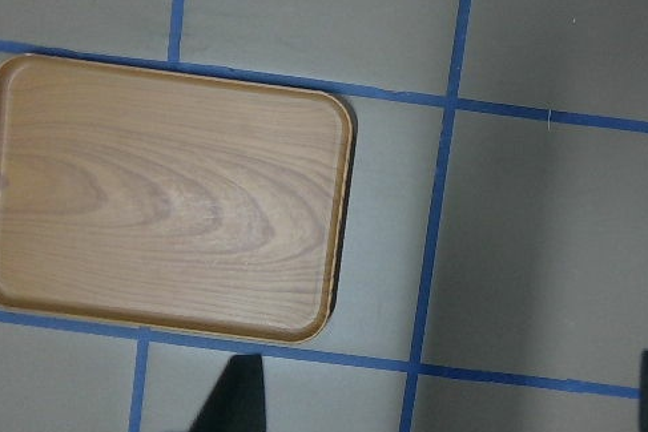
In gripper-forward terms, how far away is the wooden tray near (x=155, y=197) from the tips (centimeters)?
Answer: 37.7 centimetres
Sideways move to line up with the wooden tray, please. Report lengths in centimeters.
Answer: Left: 22.7 centimetres
